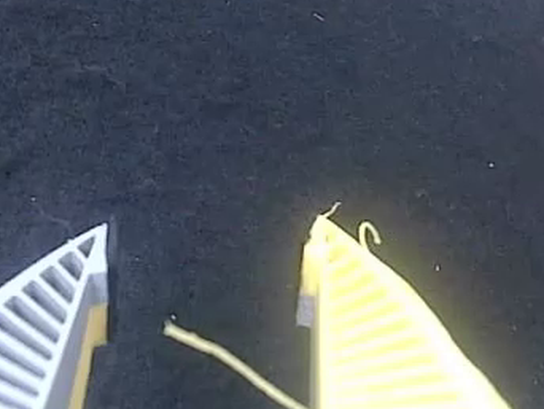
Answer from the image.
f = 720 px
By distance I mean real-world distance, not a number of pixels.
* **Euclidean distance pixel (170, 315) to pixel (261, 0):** 11.9 cm.
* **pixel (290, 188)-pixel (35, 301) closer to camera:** Pixel (35, 301).
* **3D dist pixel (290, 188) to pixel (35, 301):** 11.9 cm.
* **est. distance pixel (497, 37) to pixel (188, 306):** 16.1 cm.
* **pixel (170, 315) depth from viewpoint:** 19.3 cm.
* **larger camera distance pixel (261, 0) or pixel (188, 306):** Pixel (261, 0).
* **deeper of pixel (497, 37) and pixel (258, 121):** Pixel (497, 37).
